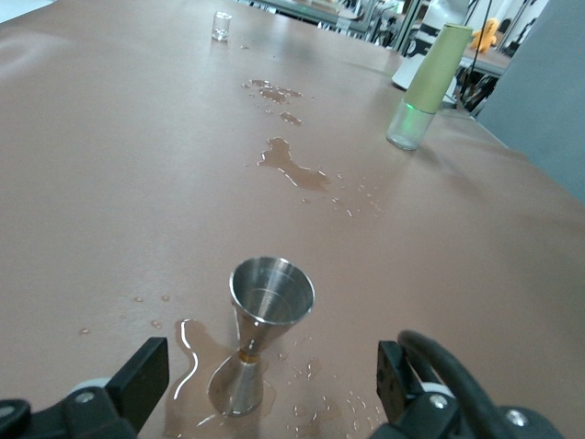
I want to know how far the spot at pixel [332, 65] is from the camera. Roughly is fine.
113 centimetres
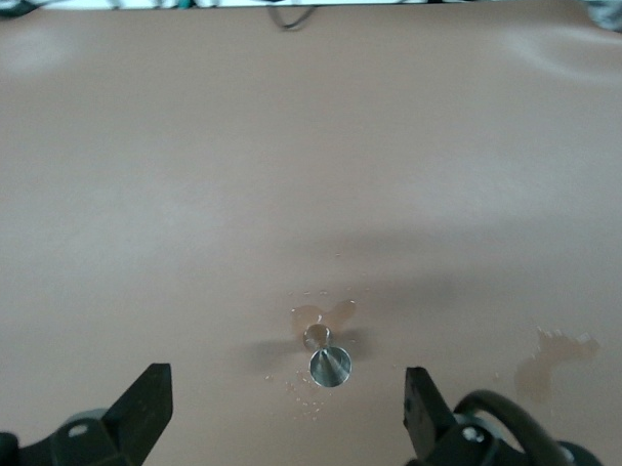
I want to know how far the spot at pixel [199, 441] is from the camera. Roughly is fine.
55 centimetres
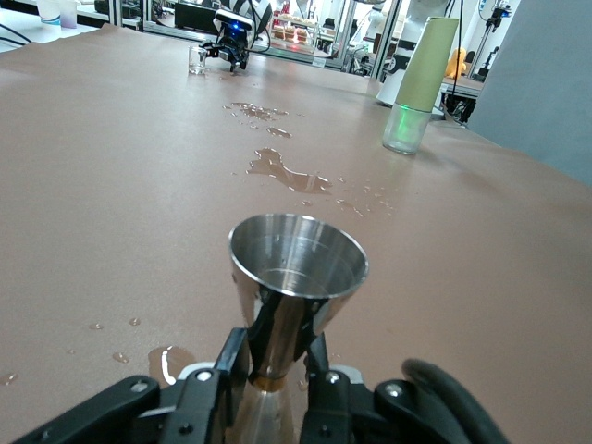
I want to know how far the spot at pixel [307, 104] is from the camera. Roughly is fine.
91 centimetres
